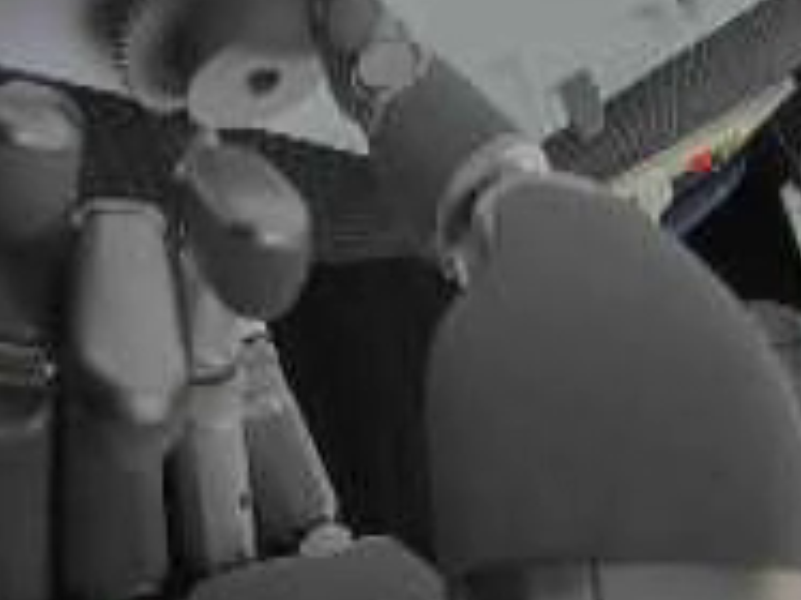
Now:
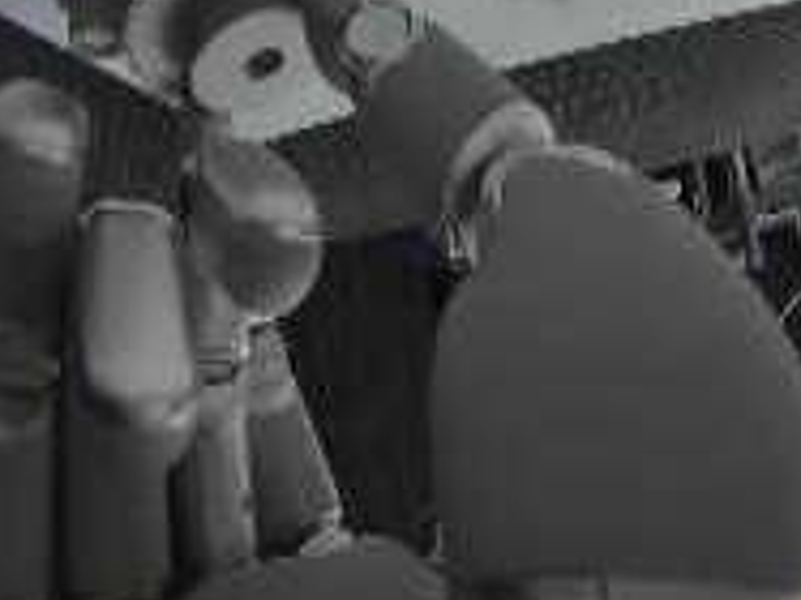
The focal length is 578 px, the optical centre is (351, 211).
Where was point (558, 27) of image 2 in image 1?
[689, 32]
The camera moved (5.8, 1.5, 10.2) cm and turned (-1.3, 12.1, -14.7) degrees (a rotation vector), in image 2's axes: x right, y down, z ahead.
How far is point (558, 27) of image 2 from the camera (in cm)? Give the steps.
In image 1: (689, 32)
Lens distortion: too large to triangulate
Depth by eye ≈ 22.2 cm
